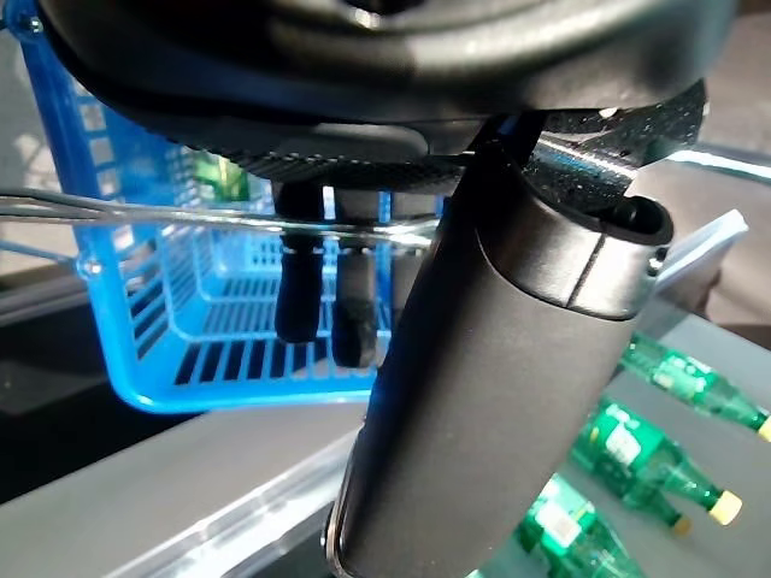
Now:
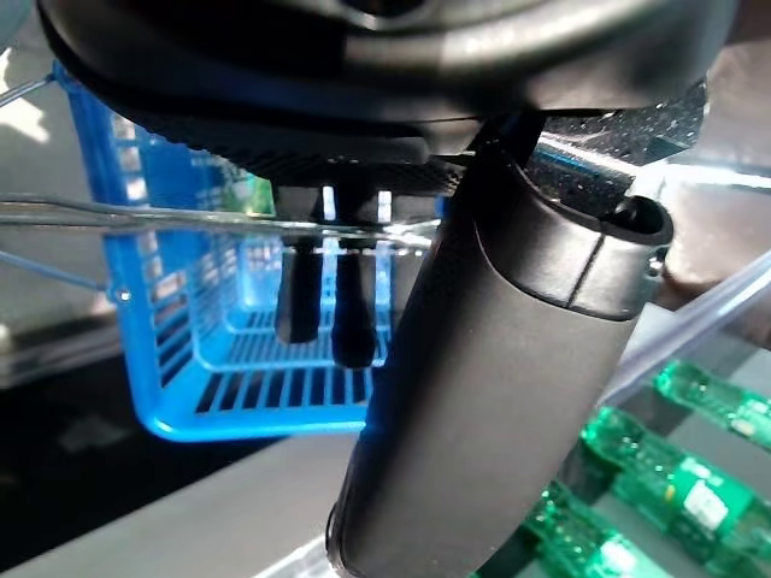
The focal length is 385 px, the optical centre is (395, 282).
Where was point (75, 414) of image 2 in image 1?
[23, 368]
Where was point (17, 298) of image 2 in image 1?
out of view
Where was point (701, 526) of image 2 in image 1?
[620, 464]
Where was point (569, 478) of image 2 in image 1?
hidden
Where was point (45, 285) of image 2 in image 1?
out of view
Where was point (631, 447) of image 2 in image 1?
hidden
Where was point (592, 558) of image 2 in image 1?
hidden
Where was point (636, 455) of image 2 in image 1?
hidden
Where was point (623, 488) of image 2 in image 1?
hidden
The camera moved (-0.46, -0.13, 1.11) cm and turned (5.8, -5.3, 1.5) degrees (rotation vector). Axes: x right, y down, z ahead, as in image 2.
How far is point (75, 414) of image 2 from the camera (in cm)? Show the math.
In image 1: (23, 368)
Lens distortion: small
With the camera's turn undone = (23, 368) rotated by (-5.8, 5.3, -1.5) degrees = (80, 410)
Parallax in x = 80 − 75 = 5 px, too small to triangulate
Depth ≈ 48.0 cm
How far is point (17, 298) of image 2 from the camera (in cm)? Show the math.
In image 1: out of view, so can't triangulate
Depth ≈ 48.1 cm
